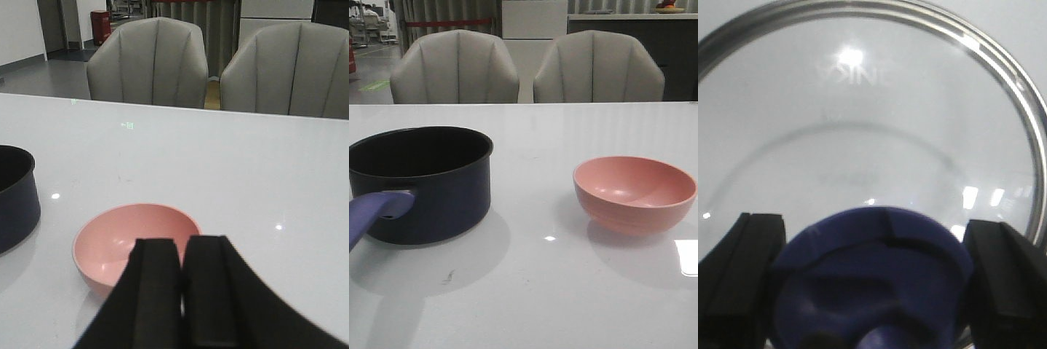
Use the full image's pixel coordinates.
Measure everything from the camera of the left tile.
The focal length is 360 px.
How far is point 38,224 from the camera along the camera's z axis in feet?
1.612

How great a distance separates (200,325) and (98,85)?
1329 millimetres

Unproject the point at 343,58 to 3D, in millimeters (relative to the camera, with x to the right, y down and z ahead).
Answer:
(517, -355, 1097)

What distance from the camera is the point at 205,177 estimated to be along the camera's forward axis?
0.601 meters

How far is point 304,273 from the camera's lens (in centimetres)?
40.7

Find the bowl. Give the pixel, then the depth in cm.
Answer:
[117, 236], 41.7 cm

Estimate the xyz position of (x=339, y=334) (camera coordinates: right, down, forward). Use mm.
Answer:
(154, 149, 339)

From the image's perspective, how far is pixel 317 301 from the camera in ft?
1.223

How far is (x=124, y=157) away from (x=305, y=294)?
40.5 cm

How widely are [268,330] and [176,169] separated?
21.89 inches

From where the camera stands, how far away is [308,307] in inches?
14.42

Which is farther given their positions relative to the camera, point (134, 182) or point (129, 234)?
point (134, 182)

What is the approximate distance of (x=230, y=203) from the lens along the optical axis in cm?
53.0

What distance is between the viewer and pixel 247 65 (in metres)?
1.185

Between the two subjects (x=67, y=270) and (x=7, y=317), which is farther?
(x=67, y=270)

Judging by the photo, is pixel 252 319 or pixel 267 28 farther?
pixel 267 28

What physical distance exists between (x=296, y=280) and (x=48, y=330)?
0.858ft

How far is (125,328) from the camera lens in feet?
0.241
